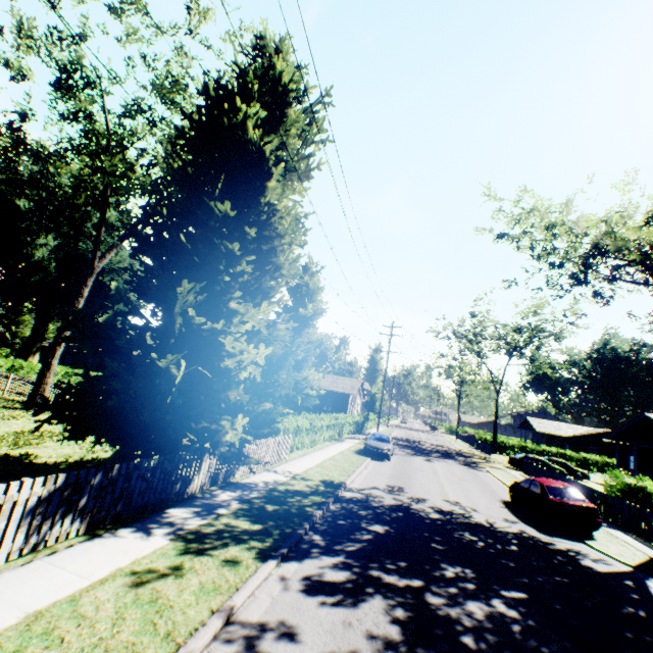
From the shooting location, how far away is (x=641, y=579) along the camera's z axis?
9477 millimetres

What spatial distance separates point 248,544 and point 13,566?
387 centimetres

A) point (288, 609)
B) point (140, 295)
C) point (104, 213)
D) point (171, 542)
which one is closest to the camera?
point (288, 609)

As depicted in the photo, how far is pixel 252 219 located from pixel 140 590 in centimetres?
976

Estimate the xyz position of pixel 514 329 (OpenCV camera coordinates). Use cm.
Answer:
(2569, 35, 4456)

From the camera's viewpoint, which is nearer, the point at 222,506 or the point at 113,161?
the point at 222,506

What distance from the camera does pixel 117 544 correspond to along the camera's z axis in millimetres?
6160

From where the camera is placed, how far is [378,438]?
24.0 metres

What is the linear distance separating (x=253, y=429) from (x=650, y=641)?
937 centimetres

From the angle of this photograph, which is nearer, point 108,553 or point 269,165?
point 108,553

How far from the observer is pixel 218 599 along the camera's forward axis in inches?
202

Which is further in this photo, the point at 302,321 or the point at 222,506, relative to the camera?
the point at 302,321

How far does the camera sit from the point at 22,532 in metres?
5.34

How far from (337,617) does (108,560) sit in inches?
158

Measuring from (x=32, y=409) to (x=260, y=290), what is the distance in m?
16.0

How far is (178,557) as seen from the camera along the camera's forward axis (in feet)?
19.9

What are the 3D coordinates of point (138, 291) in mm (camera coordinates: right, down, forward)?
(-5608, -1049, 9727)

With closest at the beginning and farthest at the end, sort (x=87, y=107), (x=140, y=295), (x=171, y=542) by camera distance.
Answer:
1. (x=171, y=542)
2. (x=140, y=295)
3. (x=87, y=107)

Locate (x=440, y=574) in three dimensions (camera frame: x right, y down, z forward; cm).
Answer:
(261, 571, 750)

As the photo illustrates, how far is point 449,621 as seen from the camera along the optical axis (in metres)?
5.82

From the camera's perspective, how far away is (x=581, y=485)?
63.5 feet

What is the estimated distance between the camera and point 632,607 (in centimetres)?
761

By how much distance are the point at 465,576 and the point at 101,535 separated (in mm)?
7949
